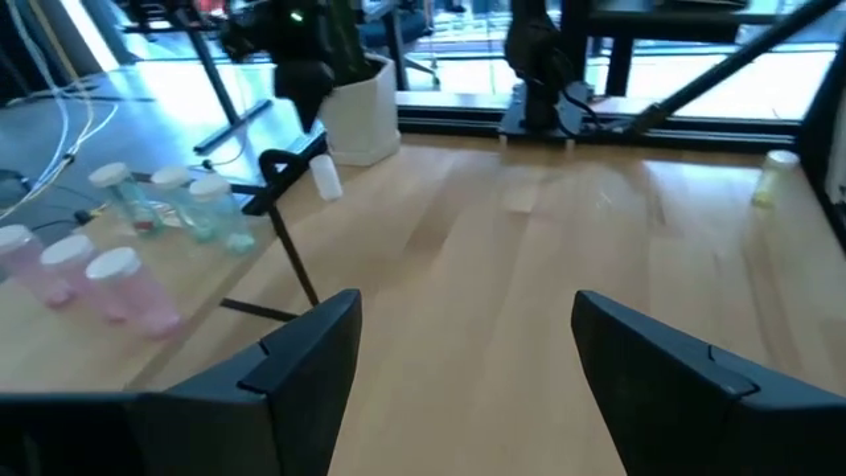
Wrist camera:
Sweeping sideways from the photo's centre, which direction gets you to the pink medicine bottle located at (69,255) before you hit the edge, left or right? Answer: Left.
Imagine wiping the image blank with a sideways stroke beginning at the left border. Does the white cap located at (113,172) vanish ahead of the centre point? Answer: Yes.
If I crop the image to keep only what lies left of the gripper, will the pink medicine bottle located at (69,255) still be in the crop? Answer: Yes.
